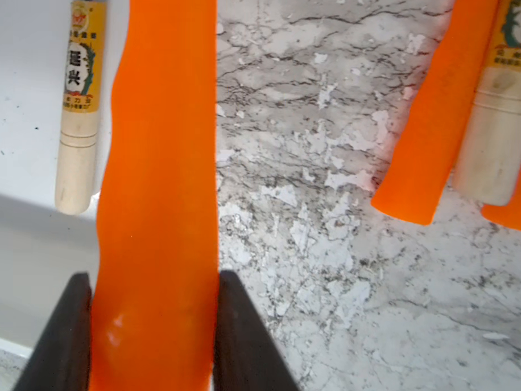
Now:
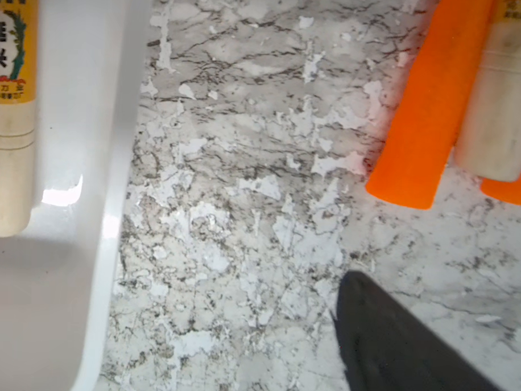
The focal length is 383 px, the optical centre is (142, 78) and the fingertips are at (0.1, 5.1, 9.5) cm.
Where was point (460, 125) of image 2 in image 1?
[457, 153]
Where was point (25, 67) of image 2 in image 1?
[93, 85]
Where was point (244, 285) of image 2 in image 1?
[264, 278]
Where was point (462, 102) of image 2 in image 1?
[459, 133]
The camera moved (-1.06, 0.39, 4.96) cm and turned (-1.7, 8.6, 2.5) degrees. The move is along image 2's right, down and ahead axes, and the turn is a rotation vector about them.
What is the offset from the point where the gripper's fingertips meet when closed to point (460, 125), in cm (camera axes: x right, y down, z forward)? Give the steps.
Same point in image 1: (457, 153)
Lens distortion: small
Corrected for the turn = (457, 153) rotated by (1.7, -8.6, -2.5) degrees = (372, 123)
Parallax in x = 372 - 460 = -88 px
Pixels from centre = 372 - 142 = 230 px
Depth = (focal length * move right - pixels from centre * move ahead) / parallax = (383 * (-1.06) - 230 * 4.96) / (-88) = (-405.98 - 1140.8) / (-88) = -1546.78 / (-88) = 17.6 cm
Right of the camera ≈ 14.7 cm
Down from the camera ≈ 2.0 cm
Offset = (right, down, depth) - fingertips = (14.7, 2.0, 17.6) - (0.1, 5.1, 9.5) = (14.6, -3.1, 8.1) cm
Would closing now pinch that exact spot? no
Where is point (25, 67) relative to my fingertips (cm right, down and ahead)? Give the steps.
Same point in image 1: (93, 85)
Lens distortion: small, but non-square pixels can throw off triangulation
Depth ≈ 17.6 cm
Right of the camera = (x - centre x) * depth / focal length = (25 - 142) * 17.6 / 383 = -5.4 cm
Down from the camera = (y - centre y) * depth / focal length = (67 - 78) * 17.6 / 383 = -0.5 cm
Offset = (right, down, depth) - fingertips = (-5.4, -0.5, 17.6) - (0.1, 5.1, 9.5) = (-5.5, -5.6, 8.1) cm
Would closing now pinch that exact spot? no
